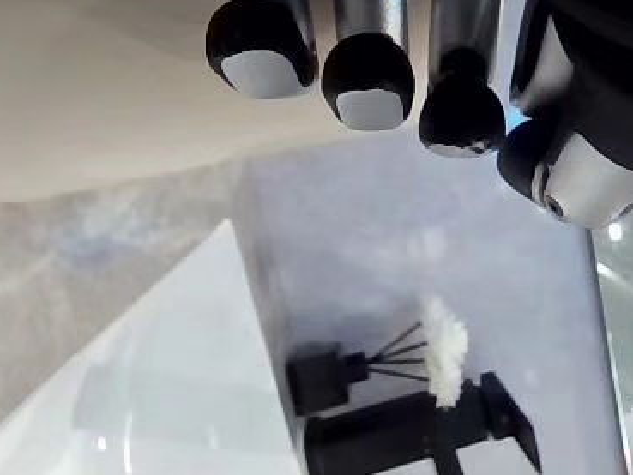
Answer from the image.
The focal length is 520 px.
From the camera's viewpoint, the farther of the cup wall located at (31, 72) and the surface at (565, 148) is the cup wall located at (31, 72).
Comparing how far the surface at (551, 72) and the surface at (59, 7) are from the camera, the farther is the surface at (59, 7).
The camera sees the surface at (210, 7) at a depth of 11 centimeters.
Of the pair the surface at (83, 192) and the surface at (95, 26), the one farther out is the surface at (83, 192).
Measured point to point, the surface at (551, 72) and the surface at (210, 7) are 8 centimeters apart.
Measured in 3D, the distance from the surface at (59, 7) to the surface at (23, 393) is 8 centimeters.
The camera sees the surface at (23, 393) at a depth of 13 centimeters.
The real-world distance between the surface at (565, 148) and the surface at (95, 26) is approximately 10 centimeters.
